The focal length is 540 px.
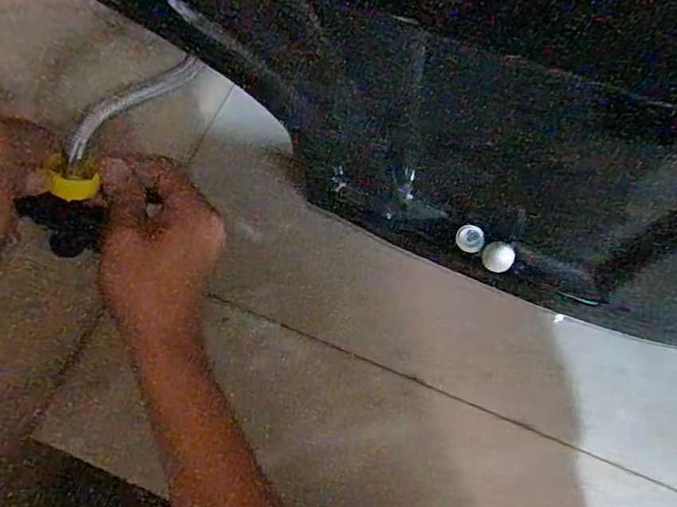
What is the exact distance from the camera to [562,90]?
0.446m

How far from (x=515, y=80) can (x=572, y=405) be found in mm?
285

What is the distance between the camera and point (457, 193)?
1.578 ft

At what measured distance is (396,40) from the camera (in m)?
0.457

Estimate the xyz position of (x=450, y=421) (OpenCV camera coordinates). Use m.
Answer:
(0.100, 0.149, 0.470)

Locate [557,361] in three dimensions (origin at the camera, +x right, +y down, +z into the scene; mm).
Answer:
(196, 96, 470)

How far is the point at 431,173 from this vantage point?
1.582 feet

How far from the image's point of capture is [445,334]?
19.41 inches

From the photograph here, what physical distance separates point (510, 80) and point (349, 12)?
14.7cm

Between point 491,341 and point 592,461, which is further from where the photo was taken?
point 491,341

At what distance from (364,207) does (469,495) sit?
10.35 inches

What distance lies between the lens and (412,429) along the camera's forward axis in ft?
1.521

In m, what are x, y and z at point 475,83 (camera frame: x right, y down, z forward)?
(0.118, -0.146, 0.462)

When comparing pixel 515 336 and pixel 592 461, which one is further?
pixel 515 336

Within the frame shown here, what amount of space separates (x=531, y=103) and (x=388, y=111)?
0.402 ft

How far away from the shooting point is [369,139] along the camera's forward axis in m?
0.482

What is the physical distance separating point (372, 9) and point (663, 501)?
0.470 metres

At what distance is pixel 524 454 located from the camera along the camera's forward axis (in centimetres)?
45.6

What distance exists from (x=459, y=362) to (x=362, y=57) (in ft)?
0.928

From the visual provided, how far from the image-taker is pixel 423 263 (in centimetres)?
49.6
